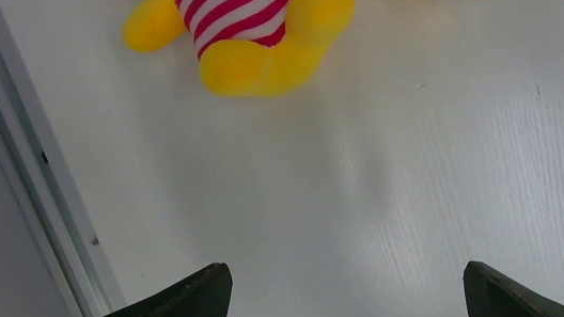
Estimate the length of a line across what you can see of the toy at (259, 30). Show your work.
Actual size ≈ 12.9 cm
Endpoints: (124, 30), (343, 30)
Size in the image = 343 − 124 = 219 px
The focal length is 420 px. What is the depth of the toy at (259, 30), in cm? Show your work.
Distance = focal length × actual size / size in the image = 420 × 12.9 / 219 = 24.7 cm
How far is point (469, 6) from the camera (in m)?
0.290
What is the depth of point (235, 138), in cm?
30.3
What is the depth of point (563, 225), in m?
0.320
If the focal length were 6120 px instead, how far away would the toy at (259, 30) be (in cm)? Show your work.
Distance = focal length × actual size / size in the image = 6120 × 12.9 / 219 = 360.5 cm
